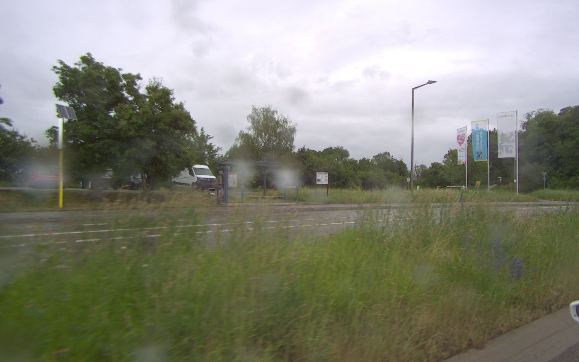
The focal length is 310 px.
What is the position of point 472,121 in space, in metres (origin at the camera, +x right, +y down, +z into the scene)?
(19.06, -5.99, 31.89)

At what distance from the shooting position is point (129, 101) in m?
15.2

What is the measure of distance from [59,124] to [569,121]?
309 ft

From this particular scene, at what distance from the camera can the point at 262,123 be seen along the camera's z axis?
4319cm

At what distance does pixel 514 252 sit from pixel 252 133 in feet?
140

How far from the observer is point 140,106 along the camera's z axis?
16625 millimetres

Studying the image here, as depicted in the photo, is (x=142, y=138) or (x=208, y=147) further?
(x=208, y=147)

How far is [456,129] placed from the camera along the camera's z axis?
3583cm

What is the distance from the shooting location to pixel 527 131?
77875 millimetres

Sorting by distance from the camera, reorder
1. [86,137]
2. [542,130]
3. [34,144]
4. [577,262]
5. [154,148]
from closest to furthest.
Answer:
[577,262]
[86,137]
[154,148]
[34,144]
[542,130]

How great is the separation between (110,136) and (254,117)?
30.6 metres

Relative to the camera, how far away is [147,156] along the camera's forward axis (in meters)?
15.8

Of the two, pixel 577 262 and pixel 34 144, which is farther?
pixel 34 144

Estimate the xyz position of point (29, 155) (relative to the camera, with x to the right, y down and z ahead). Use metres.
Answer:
(-22.04, -2.06, 25.85)

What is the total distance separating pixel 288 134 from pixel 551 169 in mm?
65085

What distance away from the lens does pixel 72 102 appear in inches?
600

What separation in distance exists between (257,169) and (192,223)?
122 feet

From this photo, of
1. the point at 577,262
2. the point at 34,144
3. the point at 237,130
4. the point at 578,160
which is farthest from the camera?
the point at 578,160

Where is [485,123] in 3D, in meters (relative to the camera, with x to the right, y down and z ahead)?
(19.92, -5.60, 31.16)

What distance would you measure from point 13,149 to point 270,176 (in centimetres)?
2592

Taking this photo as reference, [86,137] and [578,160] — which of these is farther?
[578,160]

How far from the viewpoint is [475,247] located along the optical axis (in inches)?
170

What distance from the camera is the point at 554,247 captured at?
4848 millimetres
